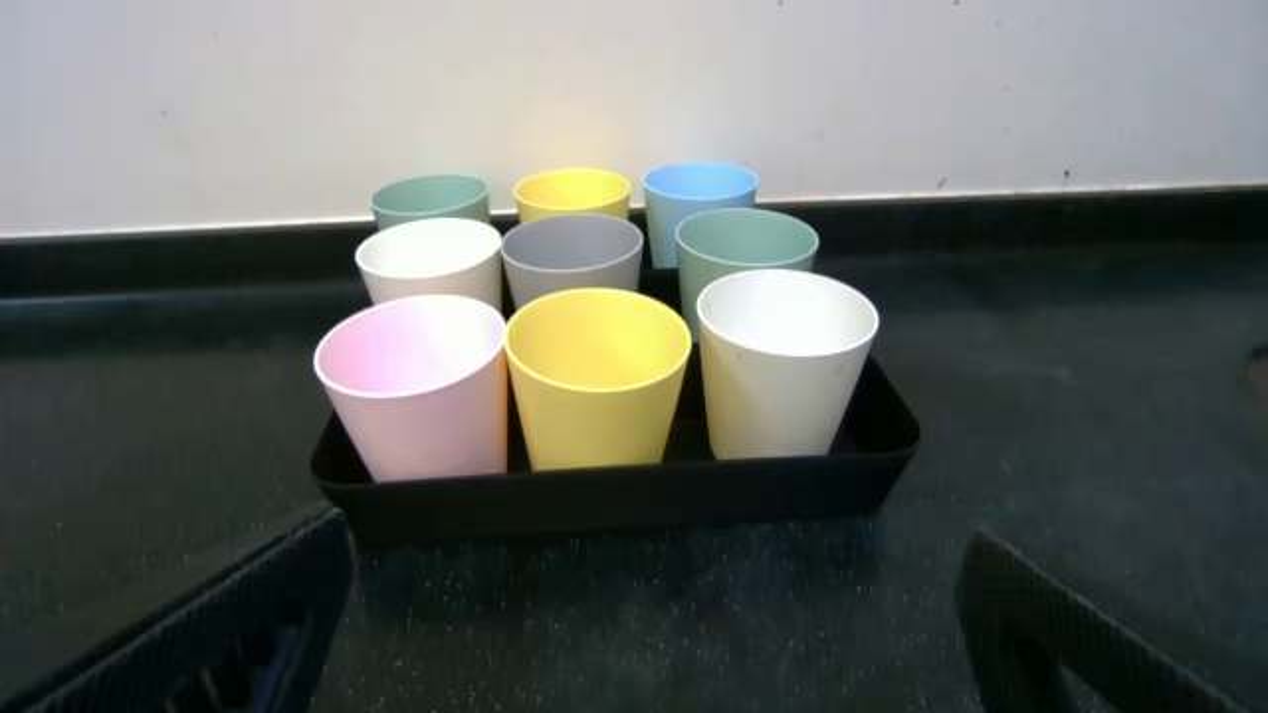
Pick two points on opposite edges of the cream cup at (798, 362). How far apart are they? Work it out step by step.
True size ≈ 7.0 cm
Edges: (702, 366), (864, 360)
Size in pixels = √((864 − 702)² + (366 − 360)²) = 162 px
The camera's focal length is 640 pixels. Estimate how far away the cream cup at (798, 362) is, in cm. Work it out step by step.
Depth = focal length × true size ÷ size in pixels = 640 × 7.0 ÷ 162 = 27.7 cm
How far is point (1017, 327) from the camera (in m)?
0.456
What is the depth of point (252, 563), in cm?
8.6
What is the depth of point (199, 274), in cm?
50.8
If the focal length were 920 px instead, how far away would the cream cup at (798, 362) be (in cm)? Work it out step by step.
Depth = focal length × true size ÷ size in pixels = 920 × 7.0 ÷ 162 = 39.8 cm
